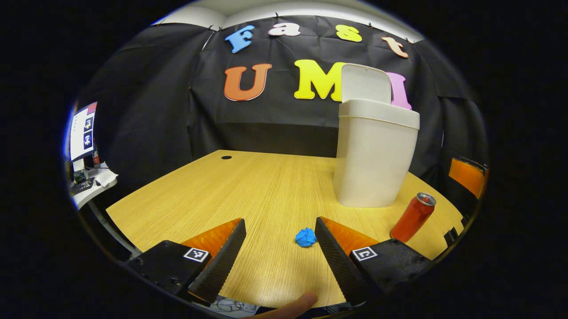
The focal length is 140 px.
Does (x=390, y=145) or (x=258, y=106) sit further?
(x=258, y=106)

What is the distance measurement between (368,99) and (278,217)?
1.544ft

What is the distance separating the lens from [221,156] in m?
0.654

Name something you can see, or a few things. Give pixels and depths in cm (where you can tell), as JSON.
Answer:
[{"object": "crumpled paper", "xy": [305, 238], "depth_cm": 20.3}, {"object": "worktop", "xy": [248, 185], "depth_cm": 40.0}, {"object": "monitor", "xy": [82, 131]}]

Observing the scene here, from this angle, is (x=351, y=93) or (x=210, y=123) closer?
(x=351, y=93)

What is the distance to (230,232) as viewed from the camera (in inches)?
4.30

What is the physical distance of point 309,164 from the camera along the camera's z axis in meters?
0.598

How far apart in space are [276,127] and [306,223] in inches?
22.09

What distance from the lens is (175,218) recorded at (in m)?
0.217

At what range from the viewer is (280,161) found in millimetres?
620

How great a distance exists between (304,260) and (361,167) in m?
0.234

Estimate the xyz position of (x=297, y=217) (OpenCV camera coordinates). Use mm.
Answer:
(34, 133, 280)

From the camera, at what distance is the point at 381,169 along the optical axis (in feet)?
0.840

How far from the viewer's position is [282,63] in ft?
1.994

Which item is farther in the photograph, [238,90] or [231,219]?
[238,90]

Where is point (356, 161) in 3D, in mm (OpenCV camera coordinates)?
(156, -3, 269)

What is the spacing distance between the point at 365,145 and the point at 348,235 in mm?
220

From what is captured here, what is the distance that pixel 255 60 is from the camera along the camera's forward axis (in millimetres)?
613
